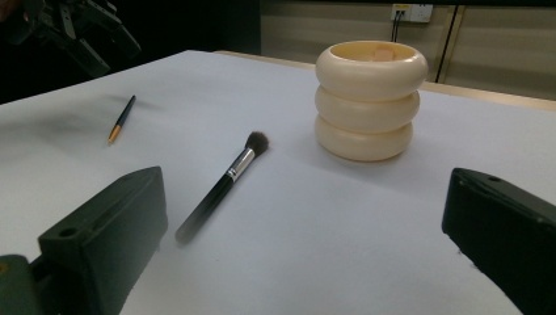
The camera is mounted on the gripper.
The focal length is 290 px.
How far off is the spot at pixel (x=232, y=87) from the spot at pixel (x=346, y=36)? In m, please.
~1.286 metres
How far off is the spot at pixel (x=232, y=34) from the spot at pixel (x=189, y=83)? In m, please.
~0.970 metres
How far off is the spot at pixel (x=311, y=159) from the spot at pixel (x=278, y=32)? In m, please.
~1.688 metres
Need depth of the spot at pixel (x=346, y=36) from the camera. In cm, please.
The camera is 155.2 centimetres from the spot at pixel (x=346, y=36).
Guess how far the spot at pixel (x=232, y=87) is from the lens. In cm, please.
Looks like 48.1 centimetres.
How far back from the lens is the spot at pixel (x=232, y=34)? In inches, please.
53.5 inches or so.
